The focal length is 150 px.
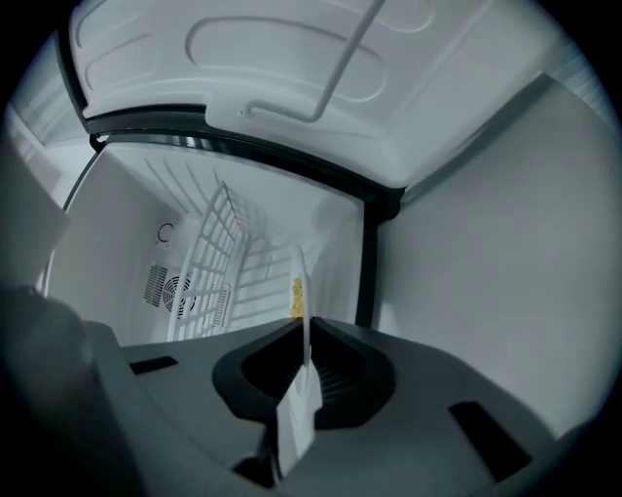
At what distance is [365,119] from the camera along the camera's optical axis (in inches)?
2.95

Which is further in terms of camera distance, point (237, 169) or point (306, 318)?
point (237, 169)

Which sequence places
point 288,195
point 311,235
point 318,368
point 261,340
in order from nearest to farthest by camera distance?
point 261,340 < point 318,368 < point 288,195 < point 311,235

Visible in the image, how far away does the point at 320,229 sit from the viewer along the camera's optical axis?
241 mm

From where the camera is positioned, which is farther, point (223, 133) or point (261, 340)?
point (223, 133)

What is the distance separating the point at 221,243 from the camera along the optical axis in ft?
0.730

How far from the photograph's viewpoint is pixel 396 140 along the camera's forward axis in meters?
0.072

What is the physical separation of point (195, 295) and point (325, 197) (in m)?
0.205

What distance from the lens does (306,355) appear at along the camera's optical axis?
9.8cm

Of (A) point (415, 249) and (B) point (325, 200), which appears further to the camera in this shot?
(B) point (325, 200)

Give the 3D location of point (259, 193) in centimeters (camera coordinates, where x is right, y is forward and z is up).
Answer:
(-6.7, 17.9, 7.2)

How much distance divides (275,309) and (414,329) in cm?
26.4

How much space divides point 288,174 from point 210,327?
294 mm

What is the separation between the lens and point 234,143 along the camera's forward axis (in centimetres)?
11.1

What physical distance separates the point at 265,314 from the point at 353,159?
1.036ft

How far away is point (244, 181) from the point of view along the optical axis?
16.1 centimetres

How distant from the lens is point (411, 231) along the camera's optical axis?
148 mm

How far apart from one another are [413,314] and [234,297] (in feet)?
1.025

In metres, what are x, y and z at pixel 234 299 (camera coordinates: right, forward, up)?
(-0.163, 0.284, -0.108)

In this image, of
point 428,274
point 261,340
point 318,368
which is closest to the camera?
point 261,340

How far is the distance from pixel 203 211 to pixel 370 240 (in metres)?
0.303

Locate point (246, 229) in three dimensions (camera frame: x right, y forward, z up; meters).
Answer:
(-0.137, 0.299, 0.042)

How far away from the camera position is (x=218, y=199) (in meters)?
0.171
